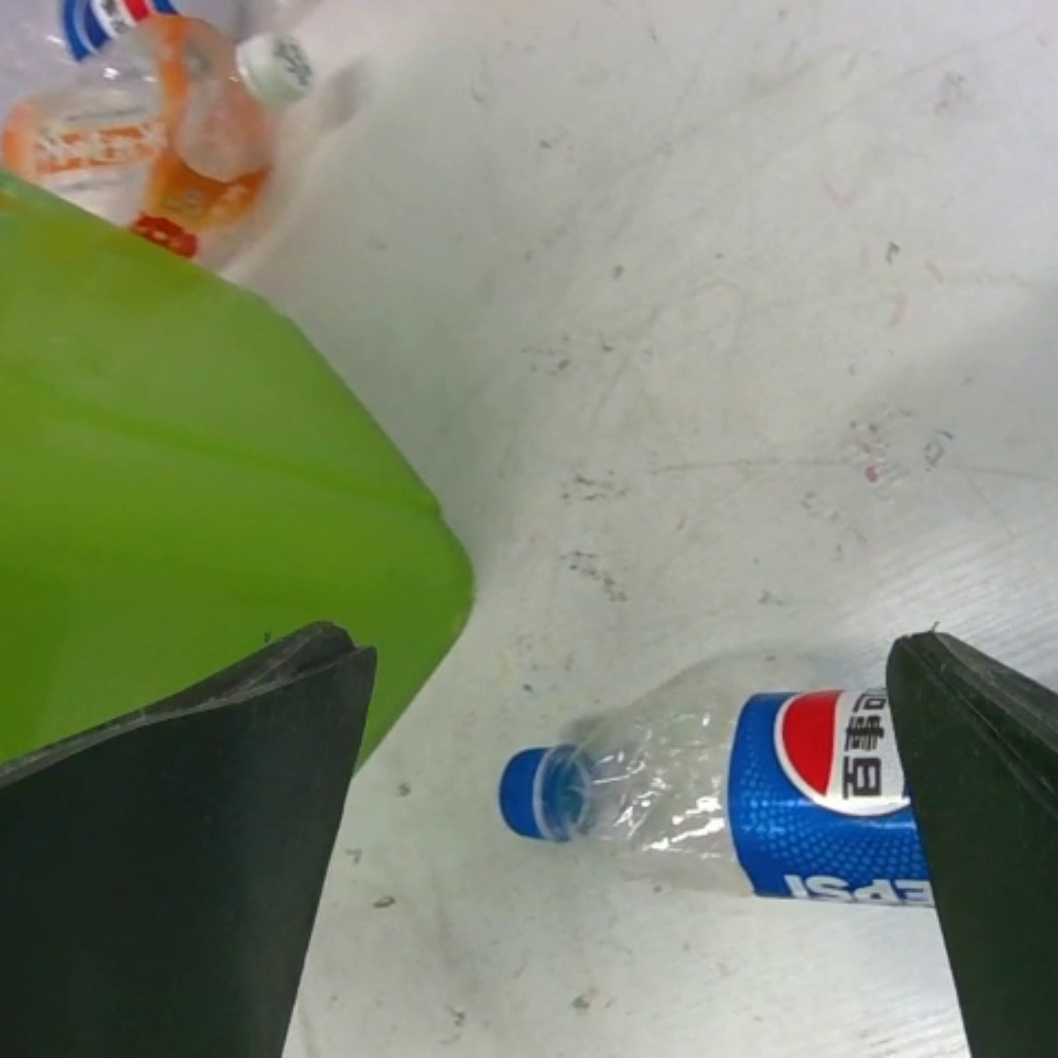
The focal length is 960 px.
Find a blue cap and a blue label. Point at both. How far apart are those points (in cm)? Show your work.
Blue cap: pixel (543, 776), depth ≈ 30.8 cm
Blue label: pixel (823, 825), depth ≈ 24.1 cm
Offset across the image ≈ 7.8 cm
Depth offset = 30.8 - 24.1 = 6.7 cm
Straight-line distance = sqrt(offset across the image^2 + depth offset^2) = sqrt(7.8^2 + 6.7^2) = 10.3 cm
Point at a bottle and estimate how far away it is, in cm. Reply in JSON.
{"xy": [139, 142], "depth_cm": 45.5}
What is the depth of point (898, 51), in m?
0.324
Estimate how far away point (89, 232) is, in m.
0.362
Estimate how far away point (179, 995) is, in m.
0.090
